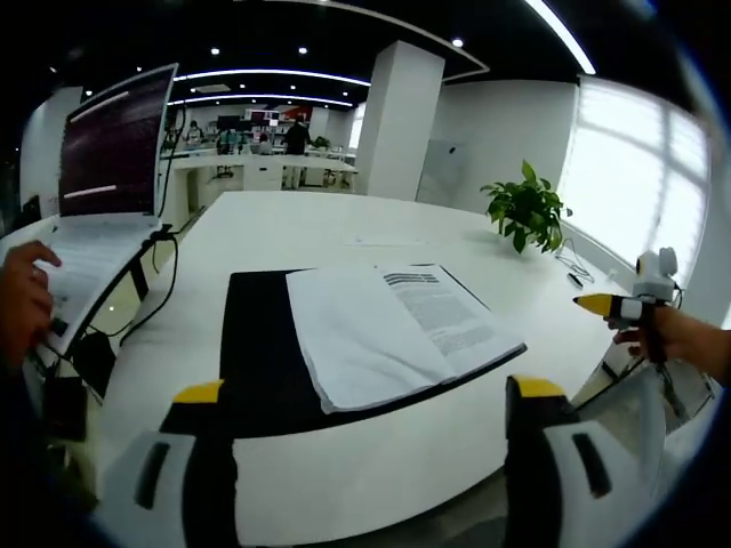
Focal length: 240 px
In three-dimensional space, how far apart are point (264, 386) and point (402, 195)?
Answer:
317.0 centimeters.
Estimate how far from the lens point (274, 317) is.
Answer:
34.4 centimeters.
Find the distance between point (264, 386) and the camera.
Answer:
24.0 centimeters.
